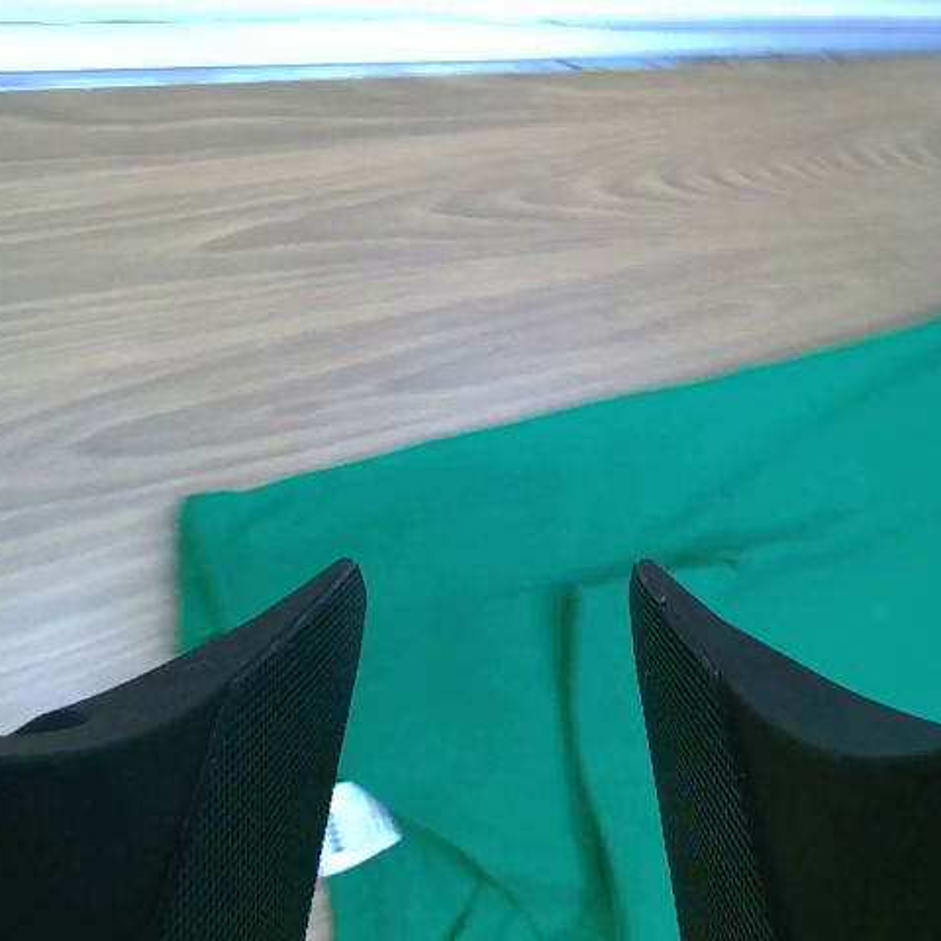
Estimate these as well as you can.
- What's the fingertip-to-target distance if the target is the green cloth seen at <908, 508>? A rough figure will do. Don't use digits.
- thirty-four centimetres
